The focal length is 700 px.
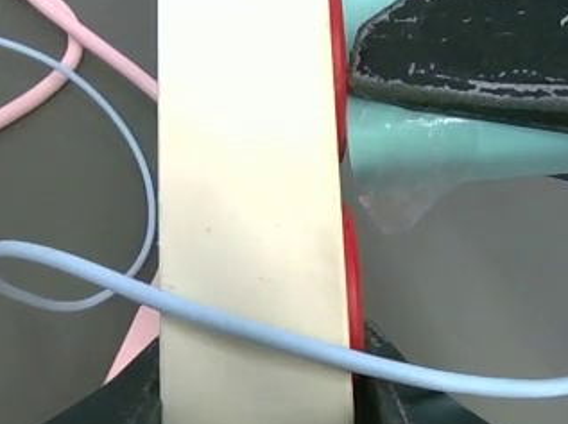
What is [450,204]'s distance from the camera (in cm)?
35.7

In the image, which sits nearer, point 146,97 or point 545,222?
point 146,97

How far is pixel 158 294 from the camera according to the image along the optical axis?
10.4cm

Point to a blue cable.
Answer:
[221,330]

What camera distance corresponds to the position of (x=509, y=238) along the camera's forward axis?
35.9cm

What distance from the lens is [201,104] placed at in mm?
113

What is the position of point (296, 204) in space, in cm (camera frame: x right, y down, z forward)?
(0.2, -0.1, 10.9)

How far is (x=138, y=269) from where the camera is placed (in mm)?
279

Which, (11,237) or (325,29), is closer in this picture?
(325,29)

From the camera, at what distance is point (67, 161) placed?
0.968ft

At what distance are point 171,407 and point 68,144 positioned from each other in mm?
220

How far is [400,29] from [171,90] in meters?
0.040

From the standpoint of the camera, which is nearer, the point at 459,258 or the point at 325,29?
the point at 325,29

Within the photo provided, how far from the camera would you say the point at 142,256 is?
28.2 cm

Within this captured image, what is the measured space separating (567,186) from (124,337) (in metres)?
0.261

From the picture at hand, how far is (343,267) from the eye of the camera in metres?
0.107

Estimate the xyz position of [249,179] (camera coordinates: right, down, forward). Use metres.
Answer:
(-0.005, -0.005, 0.110)

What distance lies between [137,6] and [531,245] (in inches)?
9.19
